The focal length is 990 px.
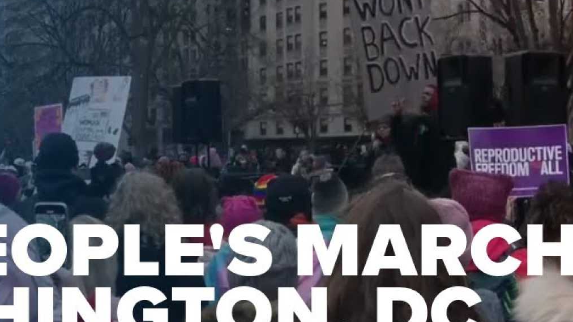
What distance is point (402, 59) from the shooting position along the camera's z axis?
9.69 meters

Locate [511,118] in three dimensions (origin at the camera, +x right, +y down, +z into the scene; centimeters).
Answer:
(210, -40, 944)

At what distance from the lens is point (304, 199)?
537 cm

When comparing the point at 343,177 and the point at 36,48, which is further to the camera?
the point at 36,48

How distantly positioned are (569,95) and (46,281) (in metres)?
9.36

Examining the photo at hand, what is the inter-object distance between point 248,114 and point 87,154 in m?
60.9

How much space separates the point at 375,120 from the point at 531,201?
556 cm

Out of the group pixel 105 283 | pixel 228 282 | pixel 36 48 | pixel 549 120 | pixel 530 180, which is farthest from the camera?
pixel 36 48

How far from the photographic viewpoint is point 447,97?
9395mm

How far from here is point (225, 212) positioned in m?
5.55

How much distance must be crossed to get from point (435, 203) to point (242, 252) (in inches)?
42.2

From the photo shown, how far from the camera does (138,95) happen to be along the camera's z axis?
26.8 meters

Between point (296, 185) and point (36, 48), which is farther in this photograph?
point (36, 48)

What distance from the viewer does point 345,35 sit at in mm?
76048

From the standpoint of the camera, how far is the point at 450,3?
49.6m

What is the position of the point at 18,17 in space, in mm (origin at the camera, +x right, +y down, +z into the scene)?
(-7746, -4149, 28235)

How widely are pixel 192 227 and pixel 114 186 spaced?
419 centimetres

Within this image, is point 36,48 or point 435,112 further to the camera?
point 36,48

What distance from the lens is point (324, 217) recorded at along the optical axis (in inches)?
224

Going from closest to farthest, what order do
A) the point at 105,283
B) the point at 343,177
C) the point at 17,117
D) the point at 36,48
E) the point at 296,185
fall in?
the point at 105,283 → the point at 296,185 → the point at 343,177 → the point at 36,48 → the point at 17,117

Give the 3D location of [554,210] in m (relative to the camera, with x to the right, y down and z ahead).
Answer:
(1.16, 0.21, 4.41)

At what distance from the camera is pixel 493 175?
5.61 m

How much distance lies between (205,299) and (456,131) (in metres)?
5.44
